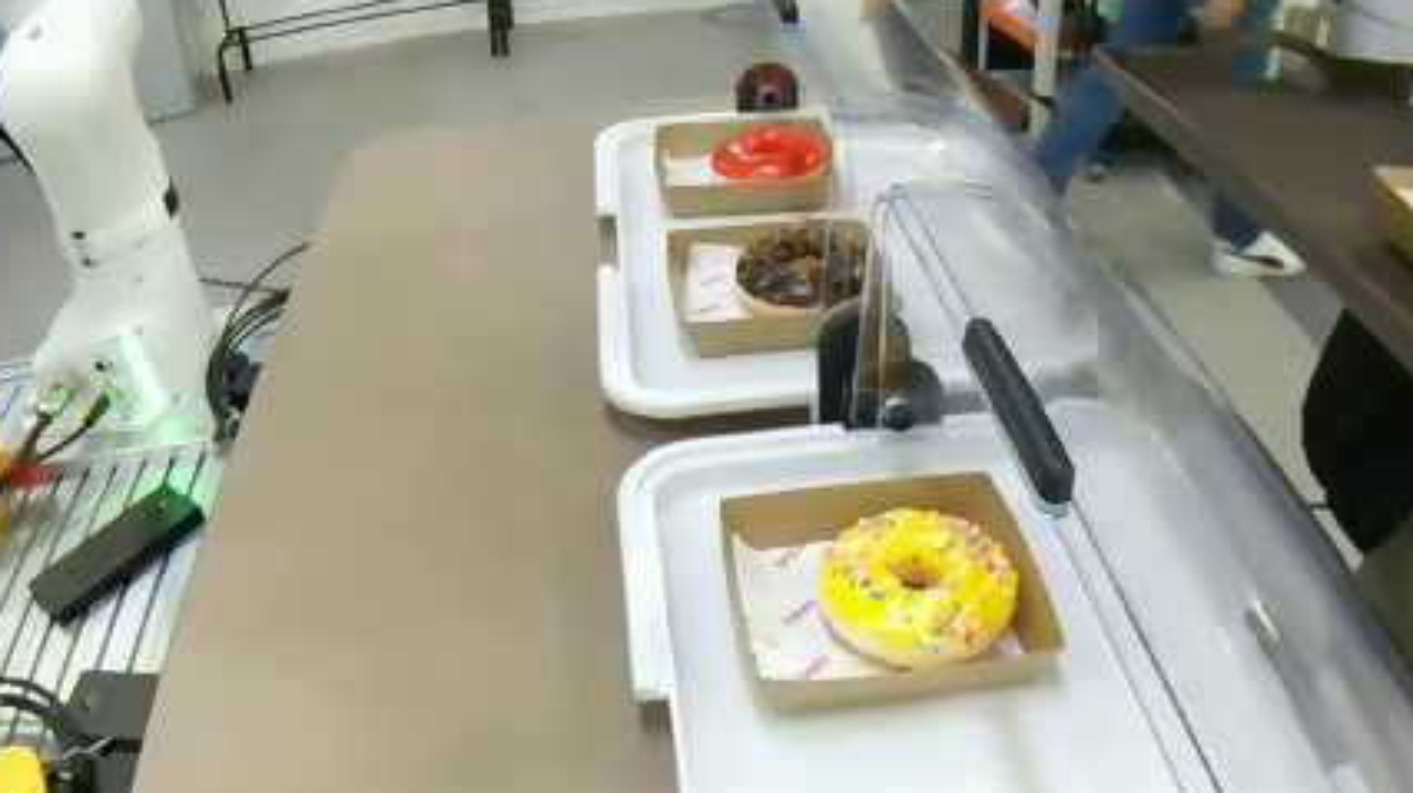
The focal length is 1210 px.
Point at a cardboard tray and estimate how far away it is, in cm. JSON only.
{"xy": [678, 141], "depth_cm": 98.2}
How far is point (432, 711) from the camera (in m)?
0.553
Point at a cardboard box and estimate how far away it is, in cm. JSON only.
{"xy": [817, 512], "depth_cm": 61.6}
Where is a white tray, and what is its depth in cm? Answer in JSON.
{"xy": [655, 379], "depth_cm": 73.5}
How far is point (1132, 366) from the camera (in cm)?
43.8
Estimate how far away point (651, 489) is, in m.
0.632
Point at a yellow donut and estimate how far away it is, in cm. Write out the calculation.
Pixel: (920, 588)
Opposite edges: (825, 576), (1012, 603)
Size in pixels = sqrt((1012 - 825)^2 + (603 - 576)^2) = 189 px
True size ≈ 8.8 cm
Depth = focal length * true size / size in pixels = 1210 * 8.8 / 189 = 56.3 cm
